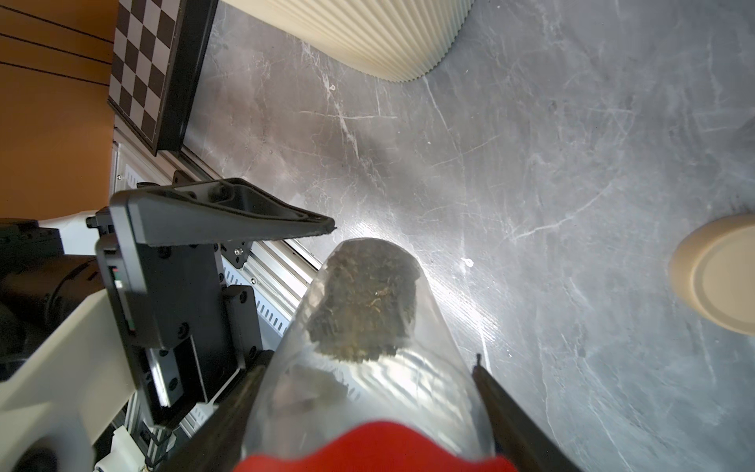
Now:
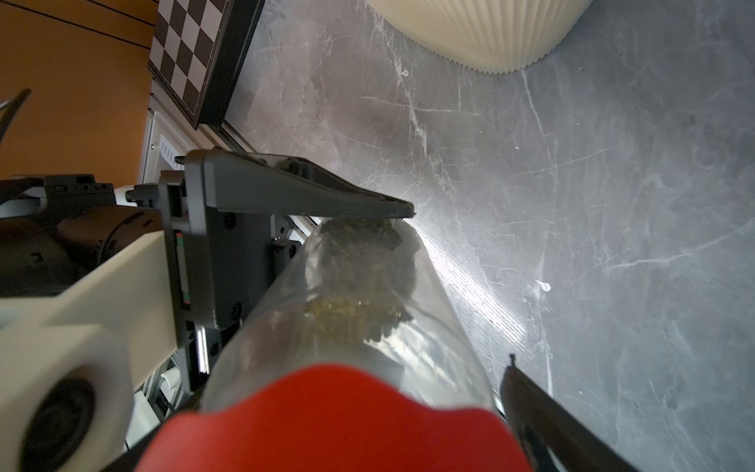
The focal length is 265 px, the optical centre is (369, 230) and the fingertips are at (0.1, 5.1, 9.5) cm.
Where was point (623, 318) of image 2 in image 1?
[533, 281]
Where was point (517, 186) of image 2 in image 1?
[434, 176]
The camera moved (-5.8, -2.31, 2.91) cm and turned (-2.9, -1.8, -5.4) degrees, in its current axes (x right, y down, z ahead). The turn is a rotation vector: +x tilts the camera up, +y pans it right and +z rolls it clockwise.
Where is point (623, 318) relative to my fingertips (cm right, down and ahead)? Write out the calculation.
Same point in image 1: (533, 281)
Lens distortion: small
With the camera's turn undone = (533, 281) rotated by (2.9, 1.8, 5.4) degrees = (538, 284)
Parallax in x = 538 − 623 = -85 px
Pixels from centre = 538 − 369 = 169 px
Depth = (focal length × move right − pixels from centre × move ahead) / parallax = (265 × (-5.8) − 169 × 2.91) / (-85) = (-1537 − 491.79) / (-85) = -2028.79 / (-85) = 23.9 cm
Right of the camera ≈ 23.1 cm
Down from the camera ≈ 7.5 cm
From the fingertips = (right, down, depth) − fingertips = (23.1, 7.5, 23.9) − (0.1, 5.1, 9.5) = (23.0, 2.4, 14.4) cm
Between the fingers? no
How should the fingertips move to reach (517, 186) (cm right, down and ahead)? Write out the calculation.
Same point in image 1: (434, 176)
Lens distortion: small
With the camera's turn undone = (434, 176) rotated by (2.9, 1.8, 5.4) degrees = (449, 168)
Parallax in x = 449 − 517 = -68 px
Pixels from centre = 449 − 369 = 80 px
Depth = (focal length × move right − pixels from centre × move ahead) / parallax = (265 × (-5.8) − 80 × 2.91) / (-68) = (-1537 − 232.8) / (-68) = -1769.8 / (-68) = 26.0 cm
Right of the camera ≈ 14.6 cm
Down from the camera ≈ -4.0 cm
From the fingertips = (right, down, depth) − fingertips = (14.6, -4.0, 26.0) − (0.1, 5.1, 9.5) = (14.5, -9.1, 16.5) cm
Between the fingers? no
